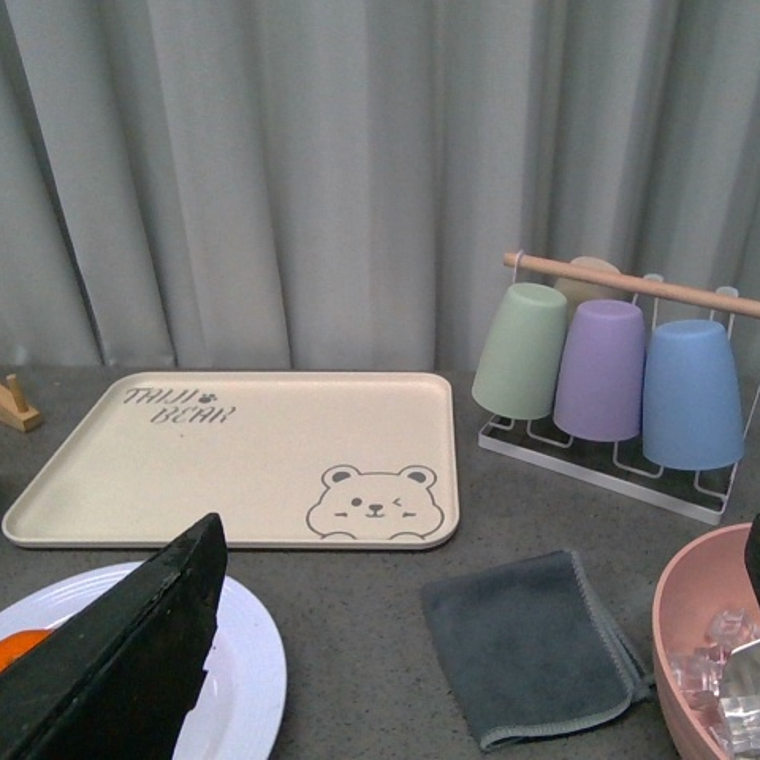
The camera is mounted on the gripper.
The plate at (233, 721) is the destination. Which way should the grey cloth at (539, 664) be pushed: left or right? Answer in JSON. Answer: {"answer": "left"}
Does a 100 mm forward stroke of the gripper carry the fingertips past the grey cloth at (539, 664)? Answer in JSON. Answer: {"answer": false}
